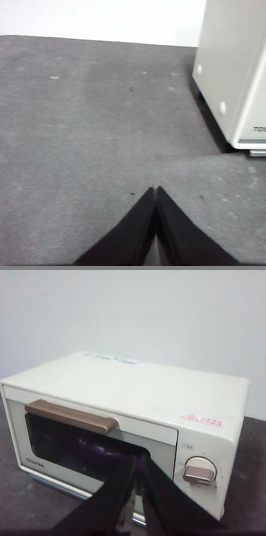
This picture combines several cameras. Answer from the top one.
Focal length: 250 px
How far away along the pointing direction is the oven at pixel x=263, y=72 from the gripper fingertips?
150 mm
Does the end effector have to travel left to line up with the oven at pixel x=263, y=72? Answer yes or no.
No
